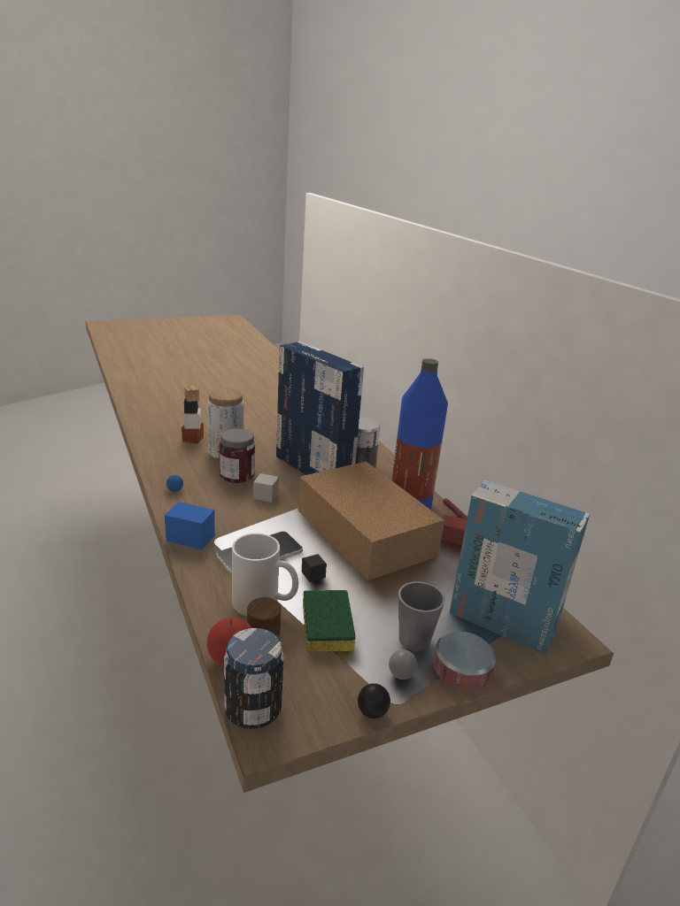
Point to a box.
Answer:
(369, 518)

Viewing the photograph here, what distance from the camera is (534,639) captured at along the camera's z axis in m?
0.961

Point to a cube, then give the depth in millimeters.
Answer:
(192, 434), 1499 millimeters

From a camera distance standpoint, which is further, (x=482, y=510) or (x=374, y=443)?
(x=374, y=443)

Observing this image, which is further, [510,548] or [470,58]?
[470,58]

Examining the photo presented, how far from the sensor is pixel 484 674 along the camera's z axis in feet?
2.879

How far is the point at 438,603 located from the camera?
3.103ft

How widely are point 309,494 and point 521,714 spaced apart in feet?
2.947

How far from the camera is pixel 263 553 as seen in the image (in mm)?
1019

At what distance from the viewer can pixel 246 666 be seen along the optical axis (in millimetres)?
757

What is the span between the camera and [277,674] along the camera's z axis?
78.1 cm

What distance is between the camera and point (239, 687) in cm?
77.0

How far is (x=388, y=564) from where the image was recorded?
1.099 meters

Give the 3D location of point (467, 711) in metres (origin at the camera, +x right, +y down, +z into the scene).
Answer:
(0.176, 0.355, 0.880)

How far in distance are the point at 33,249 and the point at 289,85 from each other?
2.140 m

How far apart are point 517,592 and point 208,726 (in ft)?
4.125

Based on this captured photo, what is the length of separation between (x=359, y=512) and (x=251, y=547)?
21.6 centimetres

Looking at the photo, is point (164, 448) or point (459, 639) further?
point (164, 448)

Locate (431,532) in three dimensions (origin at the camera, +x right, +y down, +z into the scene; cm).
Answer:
(16.1, 13.9, 112.7)
